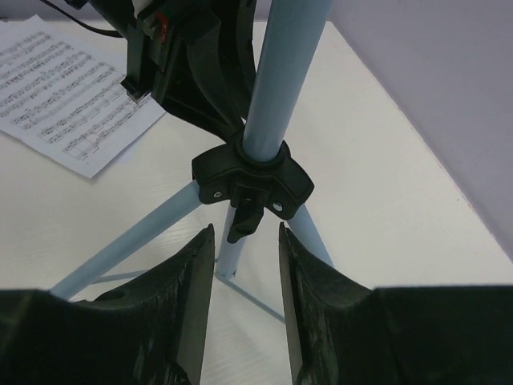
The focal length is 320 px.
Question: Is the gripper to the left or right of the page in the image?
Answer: Right

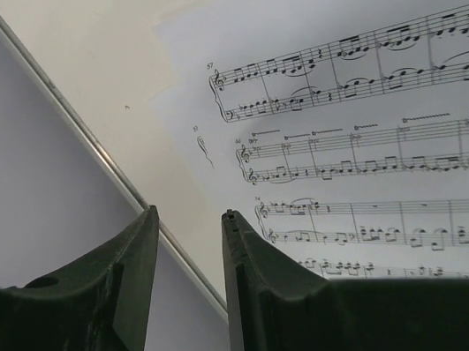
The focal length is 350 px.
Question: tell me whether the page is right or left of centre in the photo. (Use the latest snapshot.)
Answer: Right

